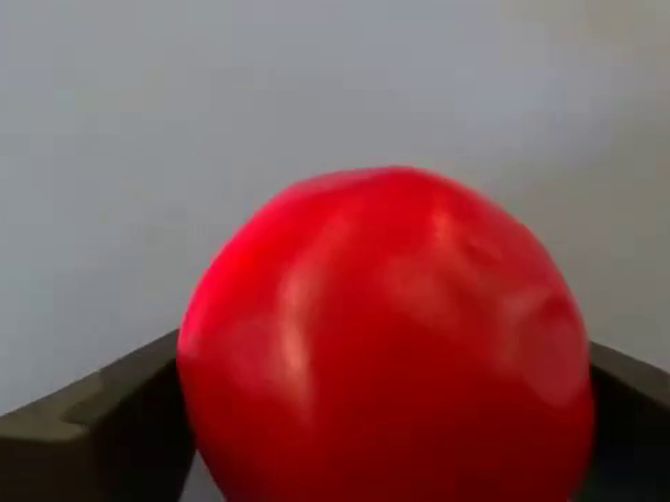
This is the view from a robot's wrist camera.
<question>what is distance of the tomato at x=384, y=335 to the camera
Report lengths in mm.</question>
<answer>67 mm</answer>
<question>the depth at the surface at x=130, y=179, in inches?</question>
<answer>5.1 in</answer>
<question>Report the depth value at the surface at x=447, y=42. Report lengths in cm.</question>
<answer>17.3 cm</answer>
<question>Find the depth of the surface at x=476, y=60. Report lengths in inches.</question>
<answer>6.7 in</answer>
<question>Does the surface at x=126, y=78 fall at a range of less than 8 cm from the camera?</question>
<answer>no</answer>
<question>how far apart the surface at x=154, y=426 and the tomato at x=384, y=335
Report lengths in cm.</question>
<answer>4.1 cm</answer>
